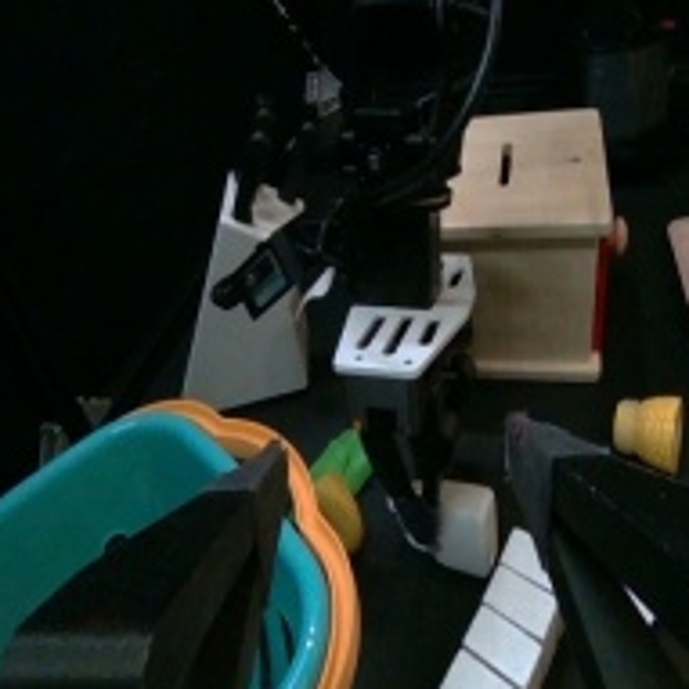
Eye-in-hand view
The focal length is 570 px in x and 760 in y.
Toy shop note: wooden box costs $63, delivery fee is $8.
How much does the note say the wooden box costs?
The note says the wooden box costs $63.
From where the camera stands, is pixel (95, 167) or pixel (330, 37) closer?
pixel (95, 167)
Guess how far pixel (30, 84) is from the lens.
approximately 18.2in
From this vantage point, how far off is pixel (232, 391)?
approximately 19.4in
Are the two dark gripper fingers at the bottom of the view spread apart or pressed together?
Spread apart
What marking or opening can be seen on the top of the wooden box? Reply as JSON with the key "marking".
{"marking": "a narrow dark slot"}
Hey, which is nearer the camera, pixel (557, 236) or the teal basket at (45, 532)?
the teal basket at (45, 532)
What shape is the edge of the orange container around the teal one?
The orange edge is wavy and scalloped.
